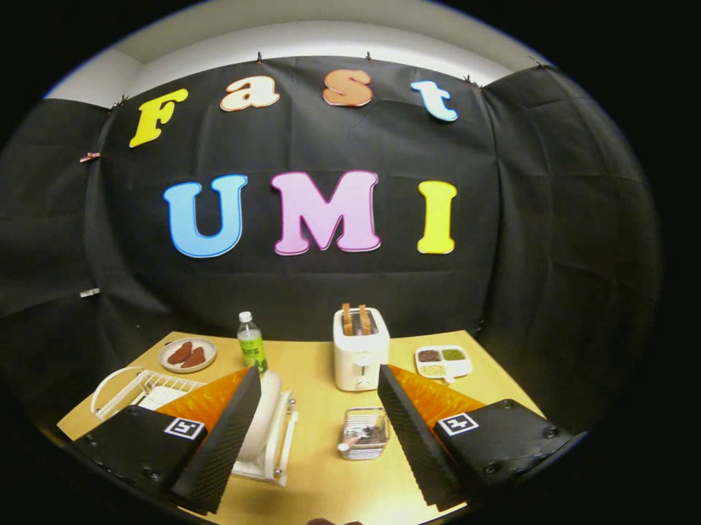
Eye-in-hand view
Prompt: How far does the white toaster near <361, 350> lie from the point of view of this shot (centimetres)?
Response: Depth: 44.6 centimetres.

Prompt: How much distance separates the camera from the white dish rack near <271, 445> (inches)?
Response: Depth: 9.9 inches.

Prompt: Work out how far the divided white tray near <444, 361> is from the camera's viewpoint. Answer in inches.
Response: It's roughly 22.4 inches from the lens.

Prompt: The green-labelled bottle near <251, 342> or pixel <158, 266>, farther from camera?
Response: pixel <158, 266>

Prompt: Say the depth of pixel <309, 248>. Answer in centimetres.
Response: Maybe 74.7 centimetres.

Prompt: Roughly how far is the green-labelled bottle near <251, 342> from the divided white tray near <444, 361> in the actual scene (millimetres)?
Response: It comes to 504 millimetres.

